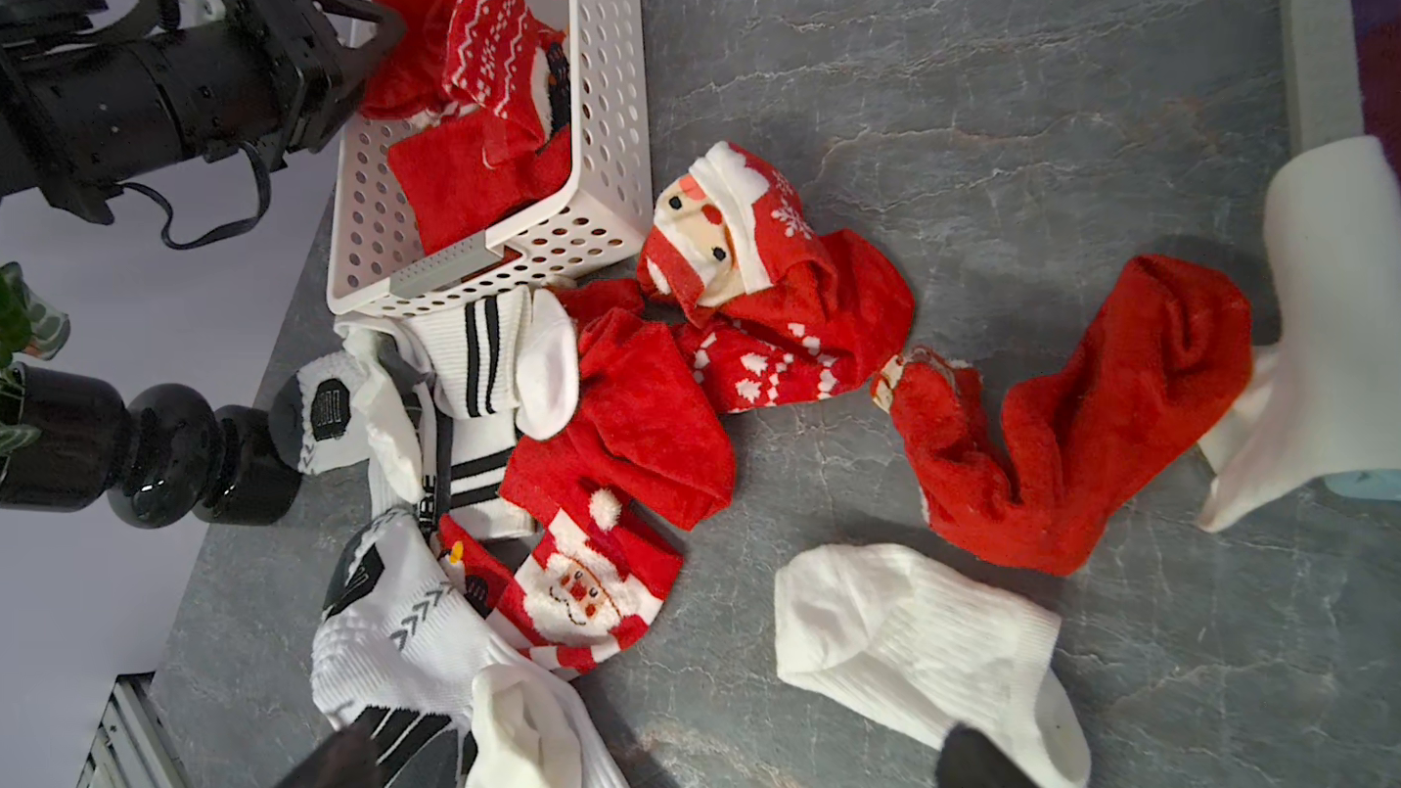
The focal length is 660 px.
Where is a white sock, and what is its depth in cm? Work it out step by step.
Pixel: (916, 640)
Opposite edges: (914, 739), (989, 585)
Apparent span = √((989 - 914)² + (739 - 585)²) = 171 px
Actual span ≈ 5.9 cm
Depth = focal length · actual span / apparent span = 660 · 5.9 / 171 = 22.8 cm
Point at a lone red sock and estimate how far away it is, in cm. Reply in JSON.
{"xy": [1108, 416], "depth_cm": 21.5}
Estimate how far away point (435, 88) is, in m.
0.410
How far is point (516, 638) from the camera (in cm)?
35.1
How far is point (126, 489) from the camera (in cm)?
47.1
